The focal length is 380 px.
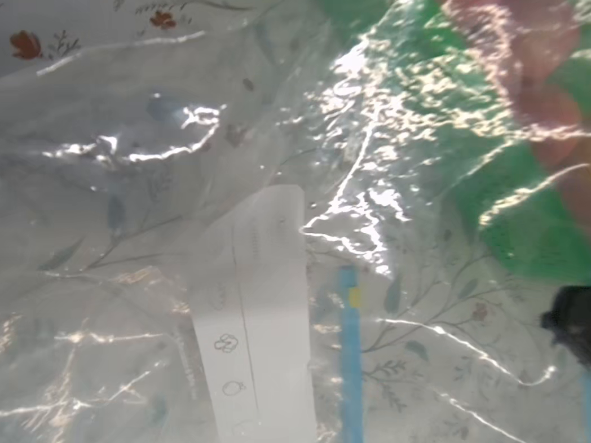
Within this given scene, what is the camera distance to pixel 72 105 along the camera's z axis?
0.23 m

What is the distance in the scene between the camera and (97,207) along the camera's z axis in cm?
22.1

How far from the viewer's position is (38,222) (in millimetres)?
208

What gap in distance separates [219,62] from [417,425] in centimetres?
28.5

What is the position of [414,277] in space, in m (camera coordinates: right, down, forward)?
(0.094, 0.042, 0.299)

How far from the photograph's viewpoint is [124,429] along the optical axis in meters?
0.20

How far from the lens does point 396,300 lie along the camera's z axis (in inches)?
11.39

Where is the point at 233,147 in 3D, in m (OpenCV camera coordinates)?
(-0.041, -0.045, 0.259)

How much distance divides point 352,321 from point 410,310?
53 millimetres

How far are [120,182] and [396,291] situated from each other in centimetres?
20.6

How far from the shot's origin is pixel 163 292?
0.741 ft

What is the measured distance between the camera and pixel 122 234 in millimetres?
223

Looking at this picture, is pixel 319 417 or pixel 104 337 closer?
pixel 104 337

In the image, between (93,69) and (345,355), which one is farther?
(345,355)

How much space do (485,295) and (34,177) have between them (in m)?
0.34

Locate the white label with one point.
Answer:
(256, 319)

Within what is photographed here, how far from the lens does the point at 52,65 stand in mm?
225

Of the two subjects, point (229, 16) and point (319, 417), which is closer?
point (319, 417)
